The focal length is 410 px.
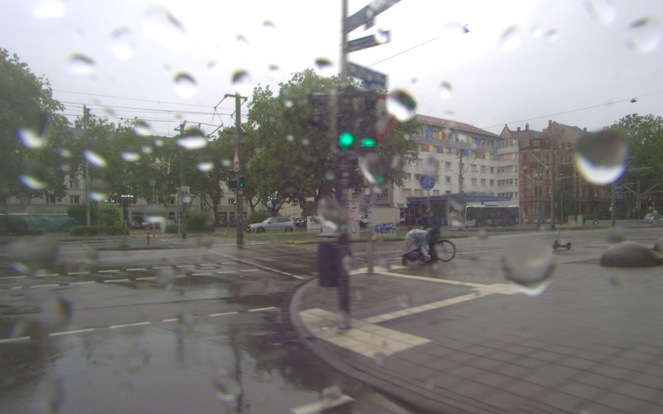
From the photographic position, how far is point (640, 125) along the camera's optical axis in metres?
77.9

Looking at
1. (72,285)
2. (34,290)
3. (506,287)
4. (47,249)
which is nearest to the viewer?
(506,287)

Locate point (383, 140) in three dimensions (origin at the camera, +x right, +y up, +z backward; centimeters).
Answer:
(76, 94, -597)

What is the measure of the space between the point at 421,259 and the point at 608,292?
5776mm

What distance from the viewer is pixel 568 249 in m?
17.8

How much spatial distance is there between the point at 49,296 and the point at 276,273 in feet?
16.7

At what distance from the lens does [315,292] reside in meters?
8.44

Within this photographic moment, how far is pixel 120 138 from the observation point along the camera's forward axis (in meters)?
67.6

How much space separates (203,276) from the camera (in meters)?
10.6

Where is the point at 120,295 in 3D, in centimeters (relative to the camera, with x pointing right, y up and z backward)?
(-406, -165, -798)

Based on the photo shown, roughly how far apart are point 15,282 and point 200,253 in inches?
273

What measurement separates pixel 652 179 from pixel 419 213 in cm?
4483

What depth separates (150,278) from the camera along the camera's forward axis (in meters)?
10.1

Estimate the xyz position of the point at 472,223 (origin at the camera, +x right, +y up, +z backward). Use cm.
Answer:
(1904, -214, -5407)

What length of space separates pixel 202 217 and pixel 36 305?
1517 inches

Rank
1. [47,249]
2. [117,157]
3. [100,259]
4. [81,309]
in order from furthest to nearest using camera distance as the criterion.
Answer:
[117,157] > [47,249] > [100,259] > [81,309]

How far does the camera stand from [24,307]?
715 cm

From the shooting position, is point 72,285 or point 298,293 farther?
point 72,285

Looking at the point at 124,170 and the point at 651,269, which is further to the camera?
the point at 124,170

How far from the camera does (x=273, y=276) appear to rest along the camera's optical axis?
35.1 feet

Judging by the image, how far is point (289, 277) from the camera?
1075 cm

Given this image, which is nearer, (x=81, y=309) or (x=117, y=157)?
(x=81, y=309)

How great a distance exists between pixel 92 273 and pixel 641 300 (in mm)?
12392
